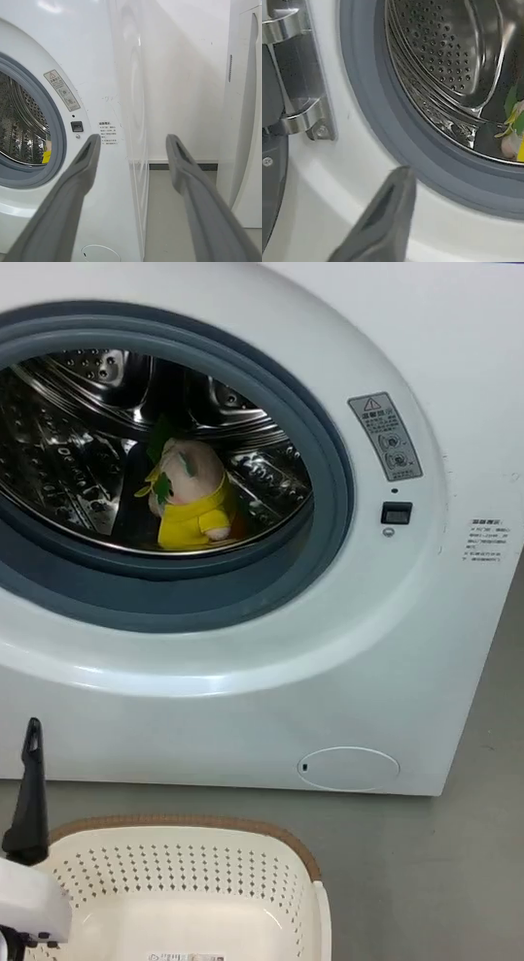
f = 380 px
The camera depth at pixel (316, 259) is 0.45 m.
The range from the camera to pixel (506, 19) is 0.67 m.
The segment joining pixel (290, 110) and pixel (506, 19) has a length of 0.46 m.
Comparing pixel (425, 242) with pixel (472, 52), the nearer to the camera is pixel (425, 242).
From the viewpoint of this photo, pixel (462, 260) is 0.41 m away.
A string stretched from pixel (472, 52) to pixel (403, 91) would measure 0.33 m.
Pixel (290, 110) lies at roughly 0.37 m from the camera.
Pixel (403, 91) has a depth from the camera of 0.43 m.
